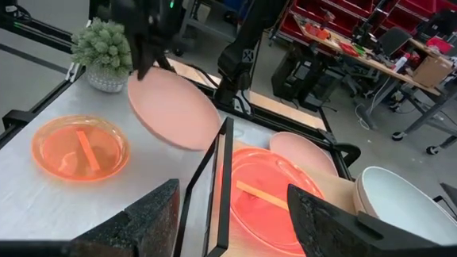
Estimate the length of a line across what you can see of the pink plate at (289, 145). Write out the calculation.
True span: about 17.9 cm
Edges: (272, 137), (335, 168)
Span in pixels = sqrt((335 - 272)^2 + (168 - 137)^2) = 70 px
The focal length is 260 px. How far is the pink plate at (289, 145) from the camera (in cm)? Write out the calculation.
Distance from the camera = focal length * true span / span in pixels = 260 * 17.9 / 70 = 66.5 cm
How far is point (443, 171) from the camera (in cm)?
287.3
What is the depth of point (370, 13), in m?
3.497
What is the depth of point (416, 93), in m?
3.319
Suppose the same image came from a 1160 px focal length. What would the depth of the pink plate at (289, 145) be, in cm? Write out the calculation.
Distance from the camera = focal length * true span / span in pixels = 1160 * 17.9 / 70 = 296.6 cm
